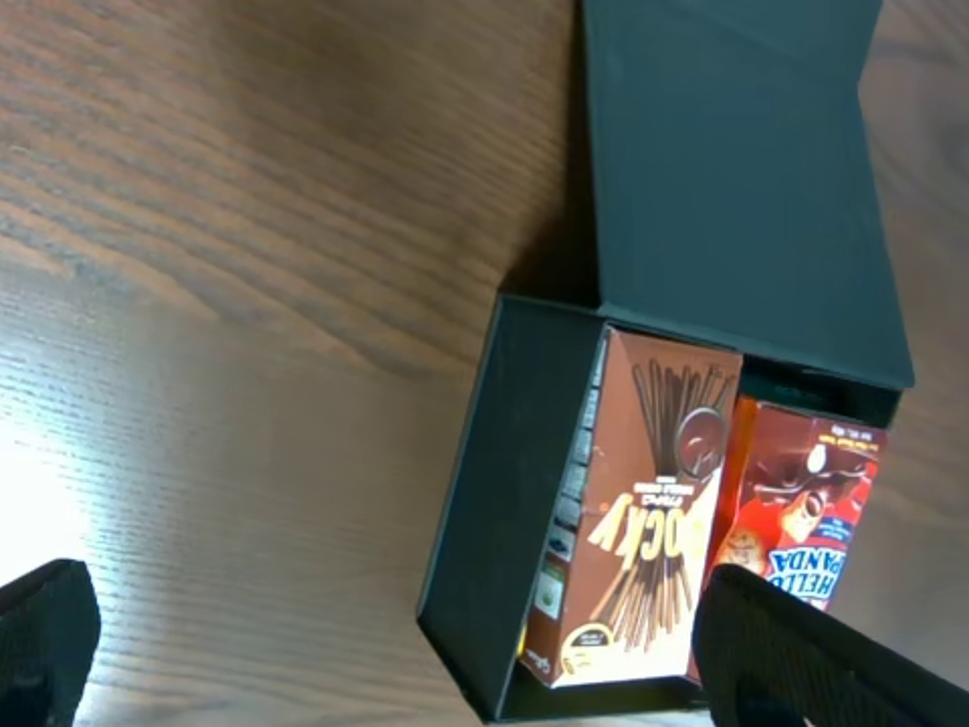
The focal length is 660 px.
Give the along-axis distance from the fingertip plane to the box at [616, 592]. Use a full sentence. Depth-wise, along the approach, the box at [616, 592] lies in front of the fingers by 134 mm.
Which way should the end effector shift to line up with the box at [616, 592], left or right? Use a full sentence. From the hand's current position, the box at [616, 592] is to the right.
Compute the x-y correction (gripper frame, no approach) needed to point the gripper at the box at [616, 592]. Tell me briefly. Go 95 mm to the right and 135 mm down.
